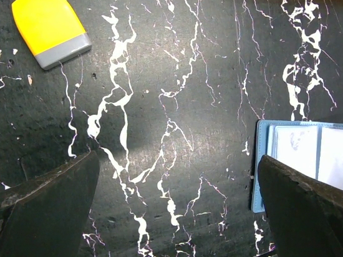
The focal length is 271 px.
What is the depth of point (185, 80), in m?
0.26
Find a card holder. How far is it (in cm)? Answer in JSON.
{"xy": [326, 157], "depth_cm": 31.6}
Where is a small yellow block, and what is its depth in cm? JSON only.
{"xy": [48, 26], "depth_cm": 20.1}
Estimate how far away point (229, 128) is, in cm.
28.5
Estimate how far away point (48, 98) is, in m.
0.23
